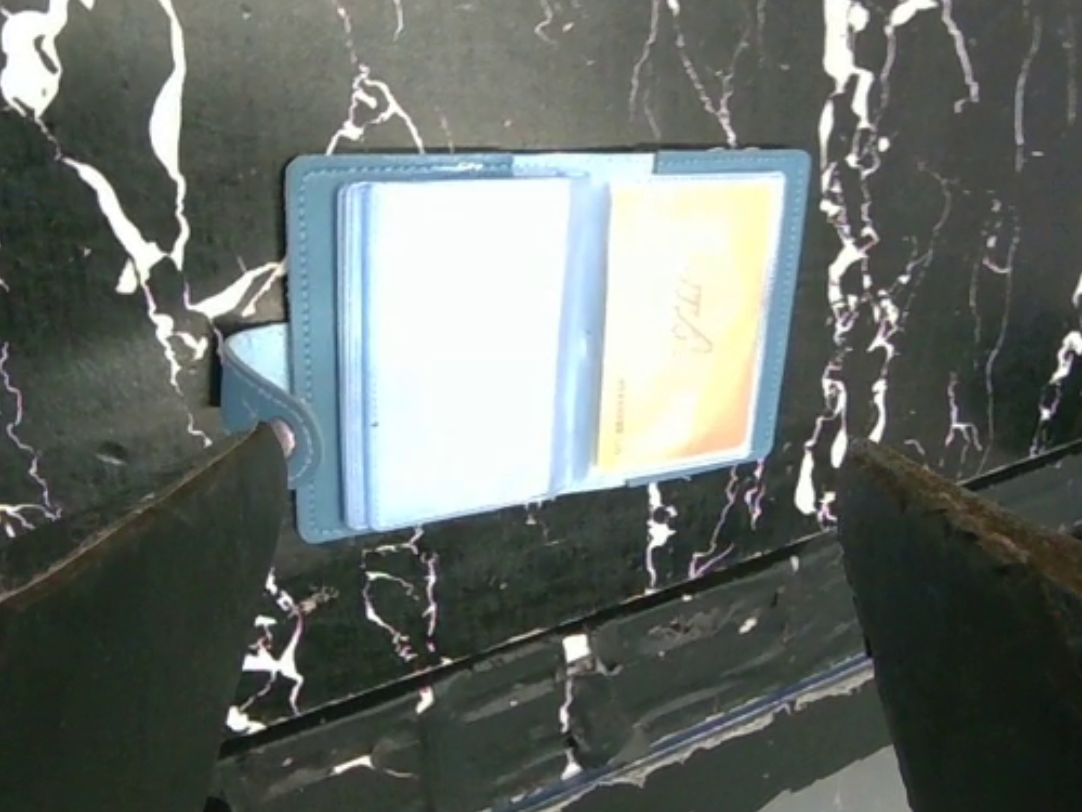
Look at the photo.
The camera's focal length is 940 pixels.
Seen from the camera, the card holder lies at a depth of twenty-five centimetres.
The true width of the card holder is ten centimetres.
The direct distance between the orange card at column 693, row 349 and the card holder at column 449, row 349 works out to eight centimetres.
